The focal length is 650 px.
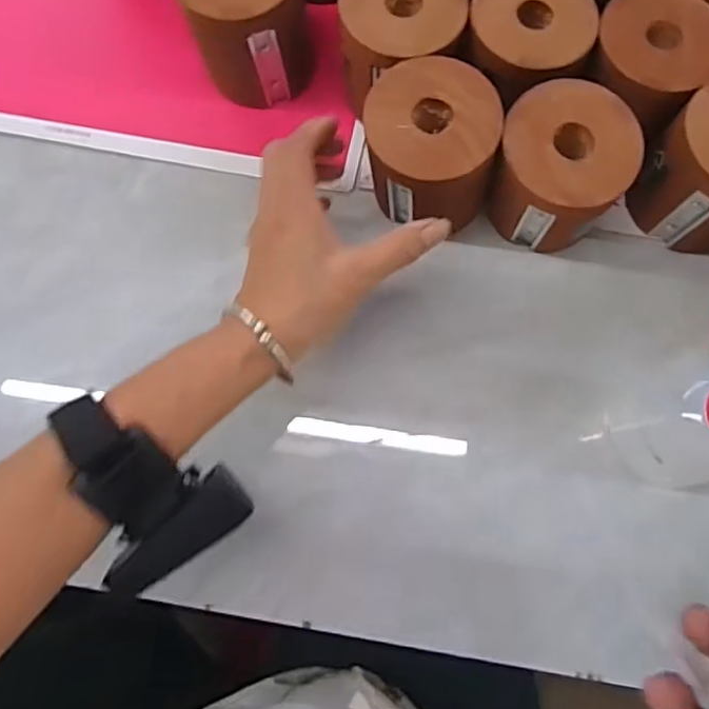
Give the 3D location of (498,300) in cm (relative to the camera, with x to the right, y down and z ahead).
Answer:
(9.7, -3.7, 42.5)

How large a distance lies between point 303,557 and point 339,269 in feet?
0.559

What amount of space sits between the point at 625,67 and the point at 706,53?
0.171 feet

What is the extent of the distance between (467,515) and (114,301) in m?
0.265

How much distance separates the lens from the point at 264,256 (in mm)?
351

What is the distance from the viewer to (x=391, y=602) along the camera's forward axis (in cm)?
39.8

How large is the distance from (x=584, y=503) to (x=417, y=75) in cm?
27.6

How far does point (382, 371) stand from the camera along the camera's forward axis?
41.7 centimetres

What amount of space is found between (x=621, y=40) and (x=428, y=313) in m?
0.208

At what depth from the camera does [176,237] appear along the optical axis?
1.497 feet

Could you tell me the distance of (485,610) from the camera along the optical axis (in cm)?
39.4

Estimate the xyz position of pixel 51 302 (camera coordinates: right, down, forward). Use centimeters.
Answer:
(-19.6, -3.9, 44.8)

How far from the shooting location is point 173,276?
17.86 inches

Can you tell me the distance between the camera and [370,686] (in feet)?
1.398

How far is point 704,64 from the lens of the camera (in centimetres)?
34.3

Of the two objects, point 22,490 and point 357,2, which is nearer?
point 22,490

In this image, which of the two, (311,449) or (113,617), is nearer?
(311,449)

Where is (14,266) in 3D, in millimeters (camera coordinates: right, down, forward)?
(-224, -64, 454)

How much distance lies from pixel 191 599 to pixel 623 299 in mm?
317

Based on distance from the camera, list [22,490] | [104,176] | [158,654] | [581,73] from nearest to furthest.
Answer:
[22,490], [581,73], [104,176], [158,654]

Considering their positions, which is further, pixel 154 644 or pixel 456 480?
pixel 154 644

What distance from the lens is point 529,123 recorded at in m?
0.338

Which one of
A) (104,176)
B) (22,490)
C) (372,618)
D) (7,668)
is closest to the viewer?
(22,490)
